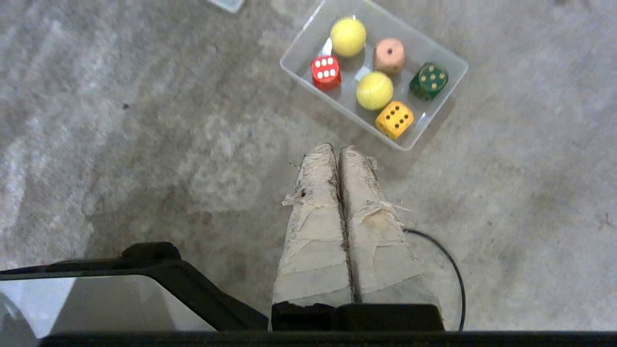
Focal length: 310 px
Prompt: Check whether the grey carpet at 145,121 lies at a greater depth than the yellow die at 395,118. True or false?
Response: true

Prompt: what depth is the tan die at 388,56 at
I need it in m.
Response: It's roughly 0.521 m from the lens.

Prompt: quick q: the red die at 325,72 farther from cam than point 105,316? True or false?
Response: true

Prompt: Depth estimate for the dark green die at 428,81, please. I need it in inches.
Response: Looks like 20.3 in.

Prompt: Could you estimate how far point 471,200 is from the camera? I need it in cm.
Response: 54.6 cm or so.

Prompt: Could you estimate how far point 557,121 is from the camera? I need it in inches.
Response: 21.3 in from the camera.

